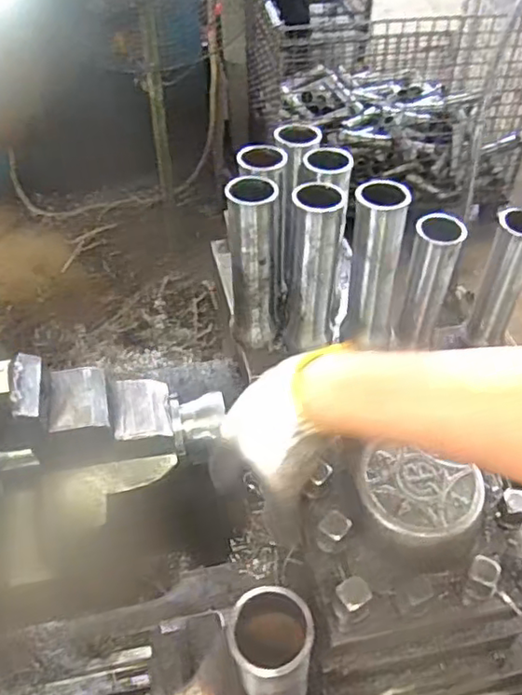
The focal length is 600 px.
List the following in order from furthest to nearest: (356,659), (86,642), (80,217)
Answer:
1. (80,217)
2. (86,642)
3. (356,659)

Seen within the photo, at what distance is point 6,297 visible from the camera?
2.107 meters

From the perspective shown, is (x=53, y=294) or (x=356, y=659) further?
(x=53, y=294)

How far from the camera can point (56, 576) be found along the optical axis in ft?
1.965

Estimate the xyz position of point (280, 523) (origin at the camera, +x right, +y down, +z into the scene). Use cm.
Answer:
(1.3, 12.0, 40.8)

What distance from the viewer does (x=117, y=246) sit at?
2.248 meters

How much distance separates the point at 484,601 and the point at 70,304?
186.9 centimetres

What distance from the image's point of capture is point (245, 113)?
216.0 centimetres

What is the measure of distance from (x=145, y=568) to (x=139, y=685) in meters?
0.117

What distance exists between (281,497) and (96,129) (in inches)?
87.86

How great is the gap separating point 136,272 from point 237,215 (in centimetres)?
156.1

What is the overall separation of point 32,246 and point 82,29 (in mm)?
790

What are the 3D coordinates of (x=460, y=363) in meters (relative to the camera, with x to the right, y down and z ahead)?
(0.111, 0.009, 0.331)

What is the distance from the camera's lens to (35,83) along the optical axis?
221.5 centimetres

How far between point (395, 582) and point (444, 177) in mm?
1969

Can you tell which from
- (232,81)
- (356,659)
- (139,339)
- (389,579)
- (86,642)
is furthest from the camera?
(232,81)

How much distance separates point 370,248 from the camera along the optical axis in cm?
59.3

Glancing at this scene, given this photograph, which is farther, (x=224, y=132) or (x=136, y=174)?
(x=136, y=174)

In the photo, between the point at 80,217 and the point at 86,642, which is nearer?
the point at 86,642

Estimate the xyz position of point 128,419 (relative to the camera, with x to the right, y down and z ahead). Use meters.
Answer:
(-0.107, 0.058, 0.488)

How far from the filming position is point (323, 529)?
371 mm

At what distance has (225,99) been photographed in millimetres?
2122

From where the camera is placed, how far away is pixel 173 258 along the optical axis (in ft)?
6.808
